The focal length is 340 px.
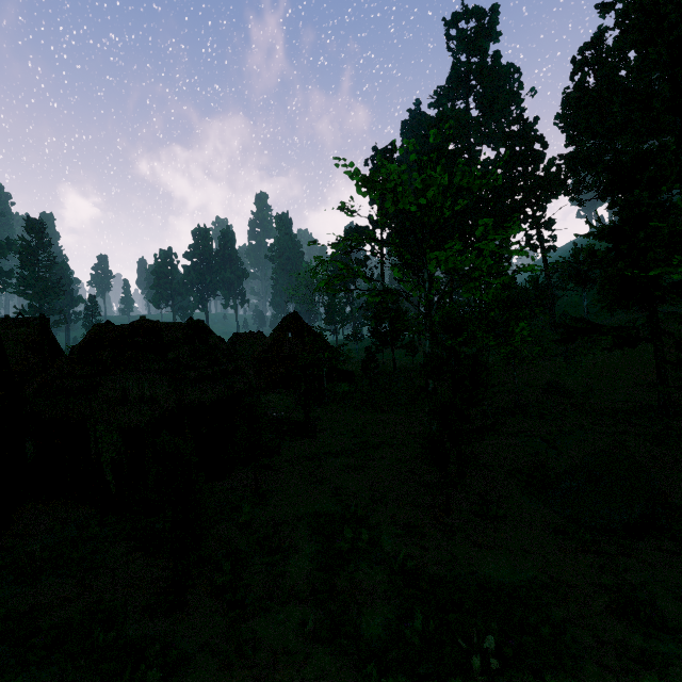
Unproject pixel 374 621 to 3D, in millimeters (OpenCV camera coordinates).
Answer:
(656, 5484, 6660)

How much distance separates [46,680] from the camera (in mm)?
5859

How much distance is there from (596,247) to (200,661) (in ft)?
318

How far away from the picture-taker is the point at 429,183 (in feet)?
46.0

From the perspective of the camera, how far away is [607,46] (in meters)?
34.7

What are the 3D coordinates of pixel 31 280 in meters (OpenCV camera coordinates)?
(-68.03, -13.23, 74.94)

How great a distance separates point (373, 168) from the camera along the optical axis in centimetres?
6275

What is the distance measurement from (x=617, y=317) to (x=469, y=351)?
16574mm

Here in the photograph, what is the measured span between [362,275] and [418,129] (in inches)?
2800

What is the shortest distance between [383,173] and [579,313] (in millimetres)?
56053

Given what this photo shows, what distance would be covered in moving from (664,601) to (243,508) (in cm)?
1012

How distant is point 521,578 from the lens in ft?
24.7

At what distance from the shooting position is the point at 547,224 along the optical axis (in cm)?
4225

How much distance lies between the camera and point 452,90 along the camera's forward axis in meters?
65.8

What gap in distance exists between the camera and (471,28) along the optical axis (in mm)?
64875

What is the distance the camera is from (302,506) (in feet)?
37.4

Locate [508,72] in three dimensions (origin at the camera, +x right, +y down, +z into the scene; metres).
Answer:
(28.44, -45.41, 57.78)
